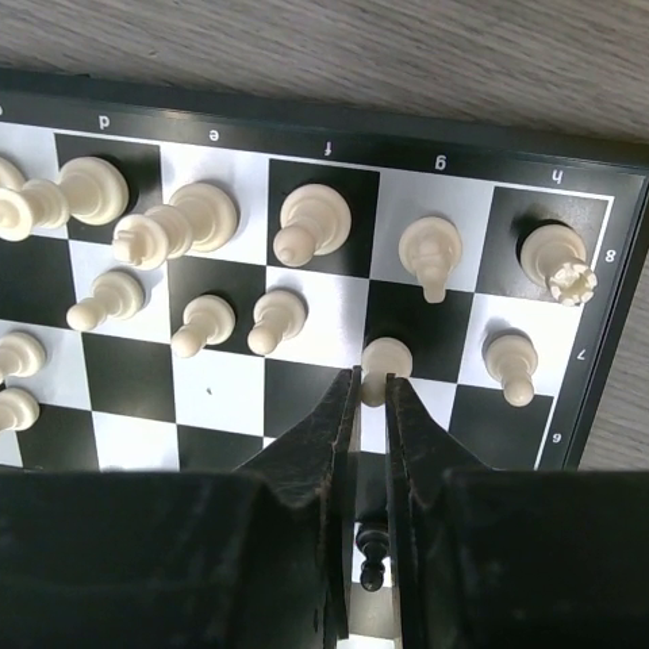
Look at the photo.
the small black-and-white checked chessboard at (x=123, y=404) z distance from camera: 185 mm.
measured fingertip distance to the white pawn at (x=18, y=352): 119 mm.
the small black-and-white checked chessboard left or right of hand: Left.
